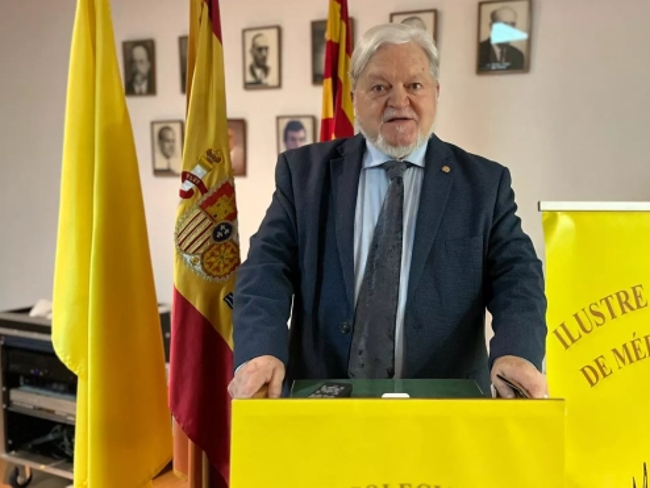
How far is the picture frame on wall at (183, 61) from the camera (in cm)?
287.1
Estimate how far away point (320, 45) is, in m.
2.639
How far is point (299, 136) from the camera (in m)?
2.714
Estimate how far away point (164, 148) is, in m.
2.943
